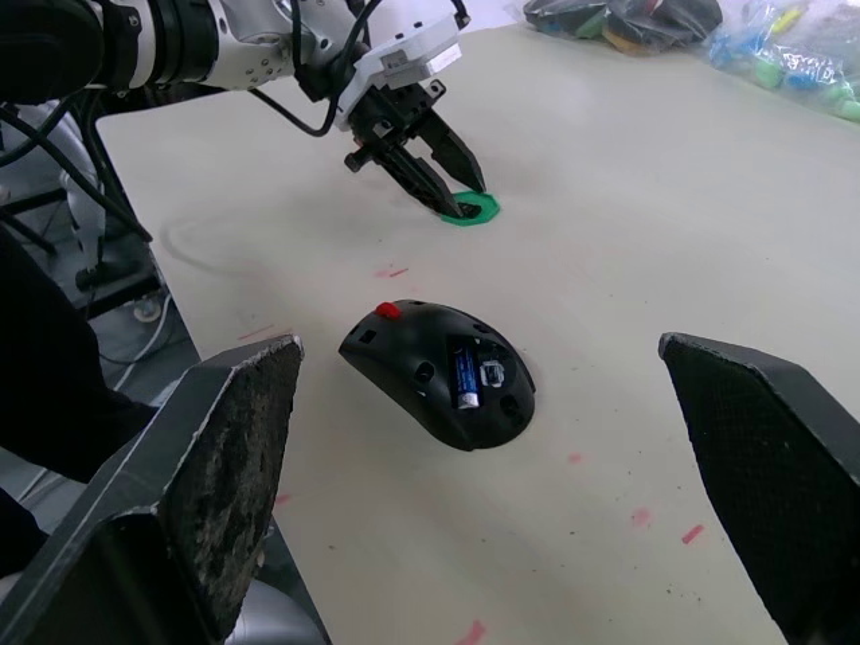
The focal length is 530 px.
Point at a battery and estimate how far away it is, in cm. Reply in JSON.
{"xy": [466, 399], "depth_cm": 23.9}
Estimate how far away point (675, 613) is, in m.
0.18
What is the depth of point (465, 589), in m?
0.19
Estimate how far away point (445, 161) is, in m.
0.41
